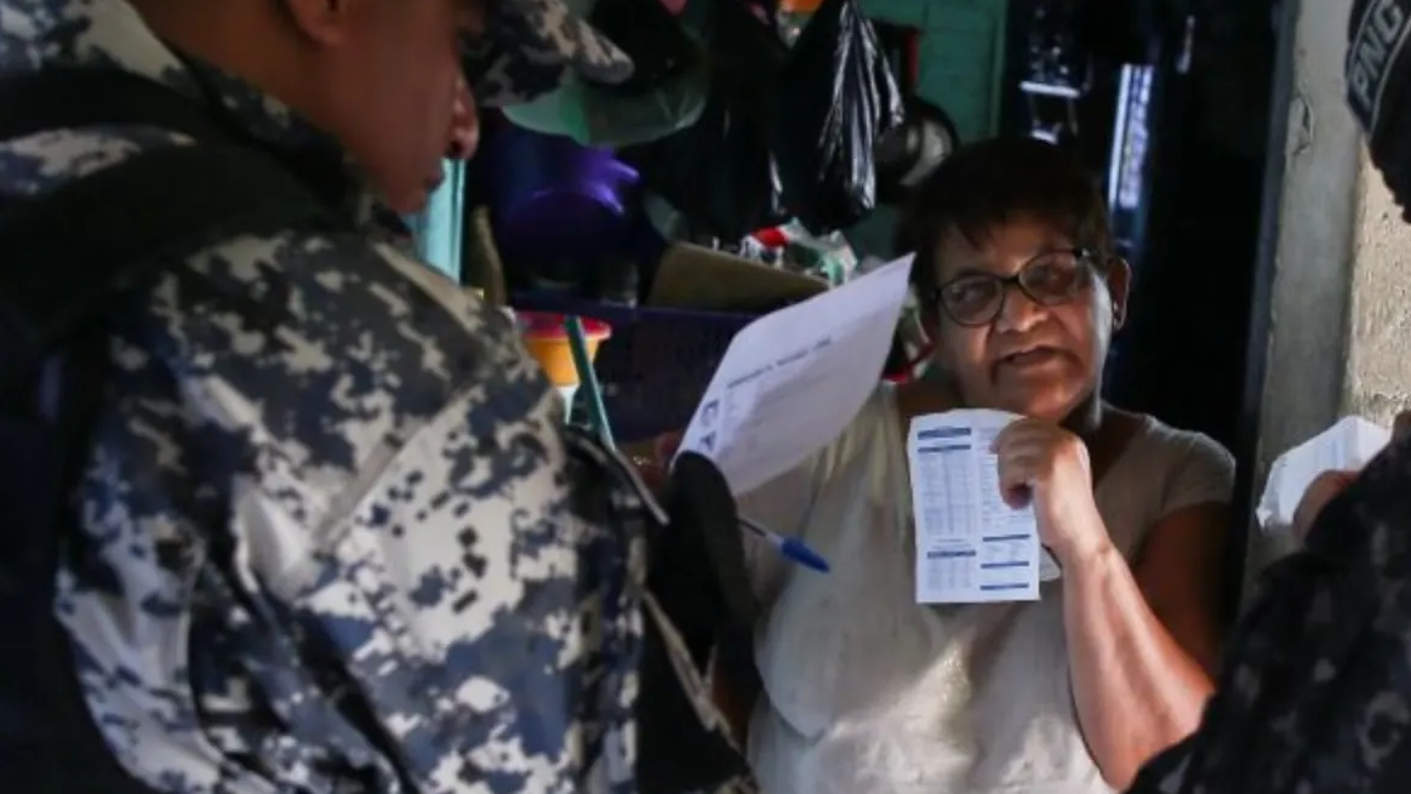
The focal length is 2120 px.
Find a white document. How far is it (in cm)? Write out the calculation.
Location: (797, 377)
Opposite edges: (713, 462), (910, 264)
Apparent size = √((910 − 713)² + (462 − 264)²) = 279 px
True size ≈ 18.2 cm
Distance = focal length × true size / apparent size = 2120 × 18.2 / 279 = 138.3 cm
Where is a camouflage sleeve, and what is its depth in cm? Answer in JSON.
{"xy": [1399, 724], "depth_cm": 95.4}
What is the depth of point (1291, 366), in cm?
150.6
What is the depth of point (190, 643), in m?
0.87
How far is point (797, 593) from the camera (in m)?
1.50
